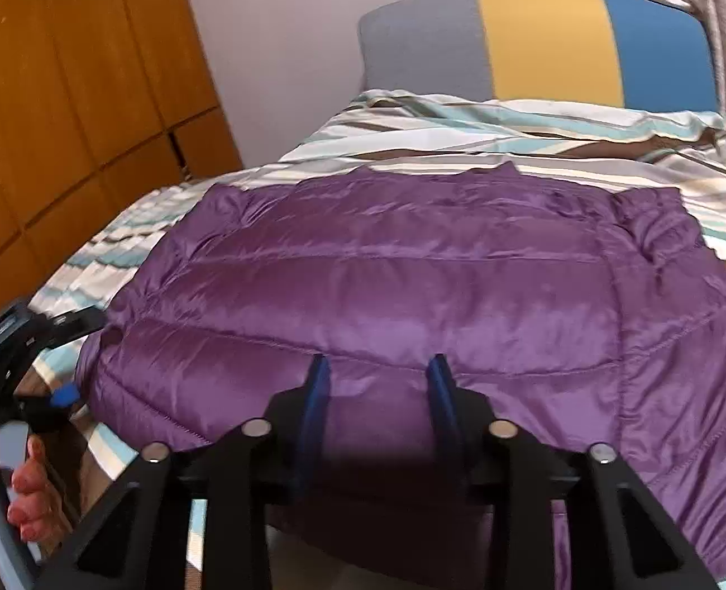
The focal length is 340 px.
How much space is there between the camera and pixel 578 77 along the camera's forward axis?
25.40 inches

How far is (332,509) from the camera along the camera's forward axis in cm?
11.0

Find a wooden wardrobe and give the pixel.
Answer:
[52, 103]

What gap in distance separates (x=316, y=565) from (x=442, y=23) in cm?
109.8

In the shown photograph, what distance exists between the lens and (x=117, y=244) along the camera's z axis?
529 millimetres

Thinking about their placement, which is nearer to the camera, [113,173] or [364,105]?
[364,105]

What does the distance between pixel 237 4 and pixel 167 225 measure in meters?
1.365

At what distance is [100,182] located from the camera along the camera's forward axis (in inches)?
38.66

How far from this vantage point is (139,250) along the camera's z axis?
467mm

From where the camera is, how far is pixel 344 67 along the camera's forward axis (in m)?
1.169

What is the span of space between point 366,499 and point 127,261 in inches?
20.83

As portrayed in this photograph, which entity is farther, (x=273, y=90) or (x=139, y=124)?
(x=273, y=90)

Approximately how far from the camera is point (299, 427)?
0.083m

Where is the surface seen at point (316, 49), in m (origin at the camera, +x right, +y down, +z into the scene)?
(-0.201, -1.009, 1.151)

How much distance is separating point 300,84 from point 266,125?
306 millimetres

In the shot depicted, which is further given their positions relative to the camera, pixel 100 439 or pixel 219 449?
pixel 100 439

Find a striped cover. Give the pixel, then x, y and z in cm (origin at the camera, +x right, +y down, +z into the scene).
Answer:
(656, 173), at (34.7, -14.0, 27.7)

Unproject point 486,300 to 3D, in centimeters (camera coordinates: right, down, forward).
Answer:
(5.5, 0.3, 14.8)

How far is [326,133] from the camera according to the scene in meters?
0.731

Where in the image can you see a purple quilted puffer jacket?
[430, 292]
